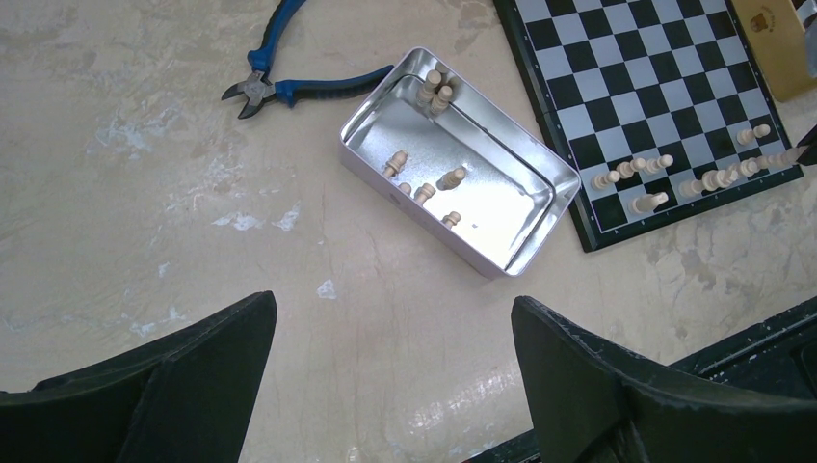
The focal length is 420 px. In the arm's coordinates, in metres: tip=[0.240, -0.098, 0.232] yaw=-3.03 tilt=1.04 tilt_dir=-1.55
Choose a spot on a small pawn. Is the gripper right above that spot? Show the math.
Small pawn: at (440, 100)
Where the gripper would land: (361, 309)
Offset right in the image ≈ 0.066 m
Offset up in the image ≈ 0.193 m
Image right, in the arm's axes = (cos(yaw), sin(yaw)) = (cos(-3.03), sin(-3.03)) = (-0.994, -0.111)
Image up, in the arm's axes = (-sin(yaw), cos(yaw)) = (0.111, -0.994)
Move = offset right × image right + offset up × image up = 0.066 × (-0.994, -0.111) + 0.193 × (0.111, -0.994) = (-0.044, -0.199) m
New position = tip + move = (0.240, -0.098) + (-0.044, -0.199) = (0.196, -0.297) m
Length of the move = √((-0.044)² + (-0.199)²) = 0.204 m
Lined up (within 0.02 m)? 0.204 ≥ 0.02, so no
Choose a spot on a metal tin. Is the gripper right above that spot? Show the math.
Metal tin: at (517, 190)
Where the gripper would land: (361, 309)
Offset right in the image ≈ 0.147 m
Offset up in the image ≈ 0.115 m
Image right, in the arm's axes = (cos(yaw), sin(yaw)) = (cos(-3.03), sin(-3.03)) = (-0.994, -0.111)
Image up, in the arm's axes = (-sin(yaw), cos(yaw)) = (0.111, -0.994)
Move = offset right × image right + offset up × image up = 0.147 × (-0.994, -0.111) + 0.115 × (0.111, -0.994) = (-0.133, -0.131) m
New position = tip + move = (0.240, -0.098) + (-0.133, -0.131) = (0.107, -0.229) m
Length of the move = √((-0.133)² + (-0.131)²) = 0.187 m
Lined up (within 0.02 m)? 0.187 ≥ 0.02, so no
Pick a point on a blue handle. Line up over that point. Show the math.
Blue handle: at (259, 57)
Where the gripper would land: (361, 309)
Offset right in the image ≈ -0.098 m
Offset up in the image ≈ 0.212 m
Image right, in the arm's axes = (cos(yaw), sin(yaw)) = (cos(-3.03), sin(-3.03)) = (-0.994, -0.111)
Image up, in the arm's axes = (-sin(yaw), cos(yaw)) = (0.111, -0.994)
Move = offset right × image right + offset up × image up = -0.098 × (-0.994, -0.111) + 0.212 × (0.111, -0.994) = (0.121, -0.200) m
New position = tip + move = (0.240, -0.098) + (0.121, -0.200) = (0.361, -0.298) m
Length of the move = √(0.121² + (-0.200)²) = 0.234 m
Lined up to begin with (within 0.02 m)? 0.234 ≥ 0.02, so no
